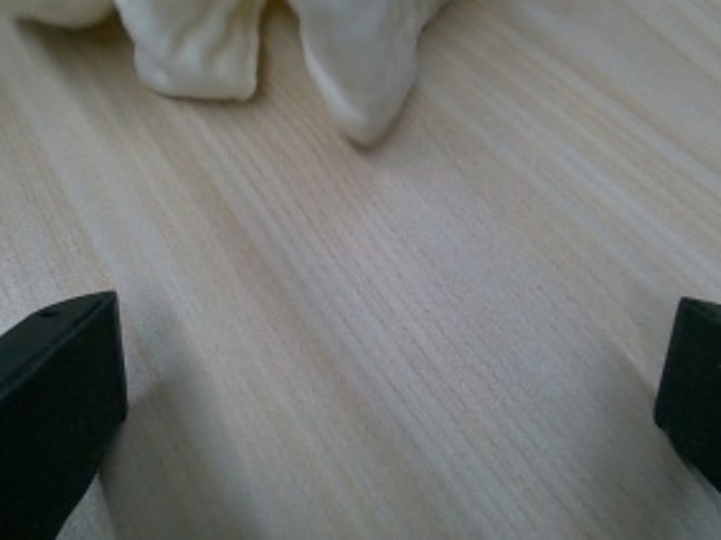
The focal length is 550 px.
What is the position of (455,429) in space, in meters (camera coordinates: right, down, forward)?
(0.016, 0.028, 0.096)

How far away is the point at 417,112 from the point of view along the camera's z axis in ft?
0.419

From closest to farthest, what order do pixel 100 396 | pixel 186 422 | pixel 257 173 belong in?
pixel 100 396
pixel 186 422
pixel 257 173

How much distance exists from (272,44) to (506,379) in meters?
0.097

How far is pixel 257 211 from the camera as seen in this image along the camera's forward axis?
0.115 metres

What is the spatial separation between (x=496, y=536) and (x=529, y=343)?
1.33 inches

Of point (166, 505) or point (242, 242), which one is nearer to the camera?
point (166, 505)

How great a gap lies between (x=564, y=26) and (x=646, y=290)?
0.074 metres

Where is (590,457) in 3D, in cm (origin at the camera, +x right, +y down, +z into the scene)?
(3.9, 3.2, 9.4)

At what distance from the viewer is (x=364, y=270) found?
0.358 ft

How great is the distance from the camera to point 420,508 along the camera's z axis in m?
0.090

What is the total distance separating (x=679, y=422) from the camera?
0.086m

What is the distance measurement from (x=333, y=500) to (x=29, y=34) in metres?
0.136

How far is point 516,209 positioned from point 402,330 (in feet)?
0.121

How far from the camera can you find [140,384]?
0.098 metres

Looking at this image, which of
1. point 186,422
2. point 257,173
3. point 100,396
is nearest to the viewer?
point 100,396

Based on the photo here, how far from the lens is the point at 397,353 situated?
0.334ft

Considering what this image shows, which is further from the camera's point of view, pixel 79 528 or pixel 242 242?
pixel 242 242

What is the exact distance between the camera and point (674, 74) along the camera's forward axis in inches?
5.33

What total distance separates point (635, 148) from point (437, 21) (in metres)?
0.058

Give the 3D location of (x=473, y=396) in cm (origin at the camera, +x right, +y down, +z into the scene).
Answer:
(2.0, 2.2, 9.8)

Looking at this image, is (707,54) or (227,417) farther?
(707,54)

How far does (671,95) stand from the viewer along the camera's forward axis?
13.2 centimetres
